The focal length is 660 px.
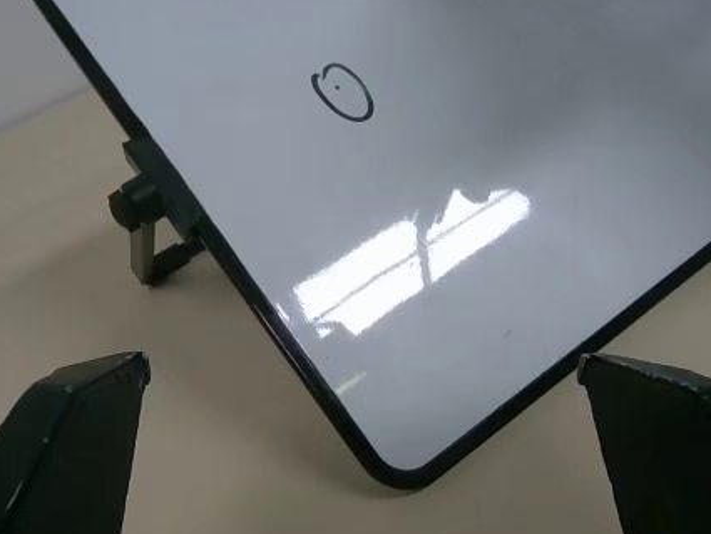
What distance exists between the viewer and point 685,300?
0.698 feet

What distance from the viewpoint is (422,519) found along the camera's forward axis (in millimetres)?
170

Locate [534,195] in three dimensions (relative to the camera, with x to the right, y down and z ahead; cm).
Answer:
(5.5, -2.2, 21.0)

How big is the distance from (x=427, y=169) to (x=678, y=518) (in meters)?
0.141

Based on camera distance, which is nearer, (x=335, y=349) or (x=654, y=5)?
(x=335, y=349)

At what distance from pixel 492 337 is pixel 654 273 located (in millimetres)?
58

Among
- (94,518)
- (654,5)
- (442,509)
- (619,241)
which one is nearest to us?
(94,518)

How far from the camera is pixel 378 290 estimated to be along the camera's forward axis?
18.9 cm

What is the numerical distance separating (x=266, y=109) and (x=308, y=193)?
0.030 m

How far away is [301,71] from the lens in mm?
210

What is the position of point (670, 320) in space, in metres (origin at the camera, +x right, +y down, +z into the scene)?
(0.097, 0.017, 0.208)

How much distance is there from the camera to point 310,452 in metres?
0.196

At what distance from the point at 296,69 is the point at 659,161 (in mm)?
121

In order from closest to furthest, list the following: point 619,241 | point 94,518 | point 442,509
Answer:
point 94,518, point 442,509, point 619,241

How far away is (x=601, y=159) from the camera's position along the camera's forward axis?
0.219m

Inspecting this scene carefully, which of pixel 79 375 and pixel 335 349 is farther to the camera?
pixel 335 349

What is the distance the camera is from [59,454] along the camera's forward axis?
0.066 metres

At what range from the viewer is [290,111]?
204 millimetres

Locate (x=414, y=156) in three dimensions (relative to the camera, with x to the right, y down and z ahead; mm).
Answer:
(17, -33, 207)

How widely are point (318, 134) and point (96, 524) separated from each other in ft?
0.483

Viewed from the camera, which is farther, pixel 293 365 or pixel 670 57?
pixel 670 57

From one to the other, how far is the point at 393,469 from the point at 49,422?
0.118m

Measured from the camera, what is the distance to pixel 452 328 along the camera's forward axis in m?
0.188
